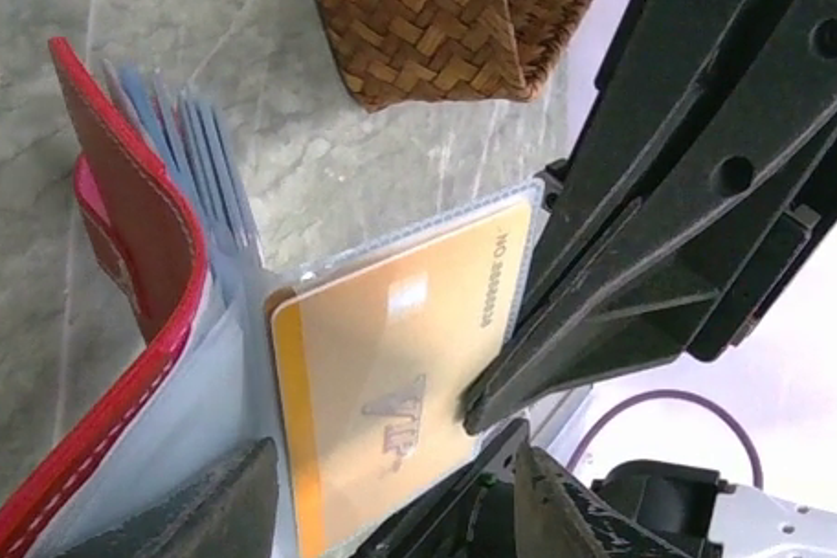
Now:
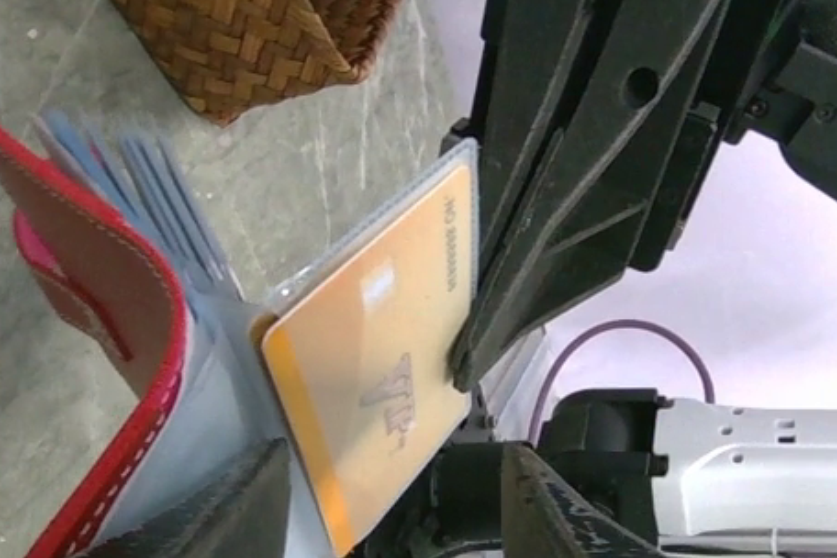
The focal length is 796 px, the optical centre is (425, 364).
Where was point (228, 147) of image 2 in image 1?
[368, 134]
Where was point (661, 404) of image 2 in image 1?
[722, 489]
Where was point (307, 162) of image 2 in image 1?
[431, 166]
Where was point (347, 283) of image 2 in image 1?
moved
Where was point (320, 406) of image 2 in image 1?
moved
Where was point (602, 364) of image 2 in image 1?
[642, 431]
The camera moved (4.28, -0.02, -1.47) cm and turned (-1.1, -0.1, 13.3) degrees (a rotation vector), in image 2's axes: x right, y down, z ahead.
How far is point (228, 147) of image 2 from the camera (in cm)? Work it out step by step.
In image 1: (368, 134)
Lens distortion: small
With the camera's turn undone = (368, 134) rotated by (1.1, 0.1, -13.3) degrees = (316, 137)
Disparity in x = 316 − 228 = 88 px
Pixels from centre = 316 − 425 = -109 px
Depth = (focal length × move right − pixels from centre × move ahead) / disparity = (796 × 4.28 − (-109) × (-1.47)) / 88 = (3406.88 − 160.23) / 88 = 3246.65 / 88 = 36.9 cm
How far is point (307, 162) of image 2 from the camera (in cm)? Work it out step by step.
In image 1: (431, 166)
Lens distortion: small
With the camera's turn undone = (431, 166) rotated by (1.1, 0.1, -13.3) degrees = (385, 154)
Disparity in x = 385 − 307 = 78 px
Pixels from centre = 385 − 425 = -40 px
Depth = (focal length × move right − pixels from centre × move ahead) / disparity = (796 × 4.28 − (-40) × (-1.47)) / 78 = (3406.88 − 58.8) / 78 = 3348.08 / 78 = 42.9 cm
